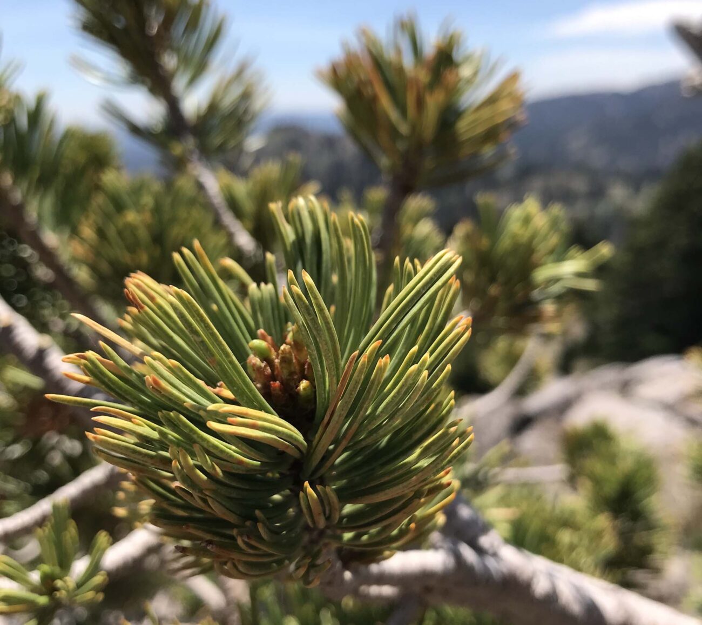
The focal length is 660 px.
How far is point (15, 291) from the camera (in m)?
0.269
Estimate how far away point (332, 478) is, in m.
0.142
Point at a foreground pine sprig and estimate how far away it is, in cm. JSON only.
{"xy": [287, 402], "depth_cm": 14.5}
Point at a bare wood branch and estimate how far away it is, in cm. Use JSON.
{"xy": [127, 553], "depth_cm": 18.1}
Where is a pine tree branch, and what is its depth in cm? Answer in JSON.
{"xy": [204, 171], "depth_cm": 29.1}
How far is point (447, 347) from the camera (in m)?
0.129
